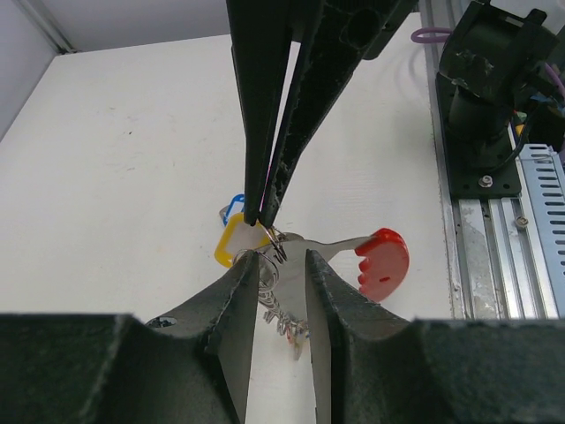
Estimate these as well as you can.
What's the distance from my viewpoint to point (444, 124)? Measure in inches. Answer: approx. 16.5in
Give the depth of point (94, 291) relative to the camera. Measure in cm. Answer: approx. 41.3cm
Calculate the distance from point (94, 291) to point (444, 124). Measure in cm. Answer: approx. 46.9cm
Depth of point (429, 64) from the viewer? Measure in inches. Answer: approx. 19.0in
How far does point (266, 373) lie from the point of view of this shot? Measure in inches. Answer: approx. 13.1in
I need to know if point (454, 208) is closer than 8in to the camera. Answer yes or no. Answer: no
